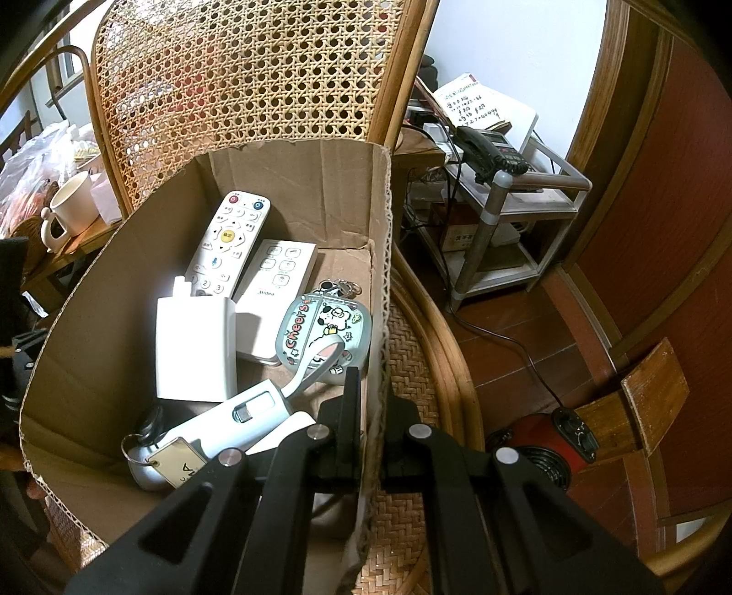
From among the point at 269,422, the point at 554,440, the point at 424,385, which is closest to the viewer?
the point at 269,422

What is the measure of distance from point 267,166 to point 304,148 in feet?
0.116

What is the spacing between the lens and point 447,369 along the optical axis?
0.192m

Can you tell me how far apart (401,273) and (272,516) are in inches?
8.46

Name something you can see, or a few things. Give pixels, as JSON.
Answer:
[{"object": "box wall", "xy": [379, 275]}, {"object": "silver keyring", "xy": [146, 463]}]

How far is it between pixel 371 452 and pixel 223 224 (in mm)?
204

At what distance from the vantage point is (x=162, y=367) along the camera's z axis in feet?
0.453

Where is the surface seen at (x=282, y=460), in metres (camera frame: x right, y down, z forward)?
(-0.022, 0.042, 0.065)

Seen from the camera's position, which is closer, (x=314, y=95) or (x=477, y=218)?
(x=314, y=95)

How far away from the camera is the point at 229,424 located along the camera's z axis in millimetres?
129

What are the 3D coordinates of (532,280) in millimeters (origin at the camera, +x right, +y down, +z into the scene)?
(519, -73, 756)

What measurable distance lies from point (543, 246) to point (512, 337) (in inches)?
11.41

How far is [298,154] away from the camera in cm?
18.7

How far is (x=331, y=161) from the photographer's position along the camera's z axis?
0.624ft

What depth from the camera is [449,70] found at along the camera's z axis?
887 mm

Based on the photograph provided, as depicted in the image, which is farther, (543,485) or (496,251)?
(496,251)

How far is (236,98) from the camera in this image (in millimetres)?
198

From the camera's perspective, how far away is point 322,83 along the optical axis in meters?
0.190
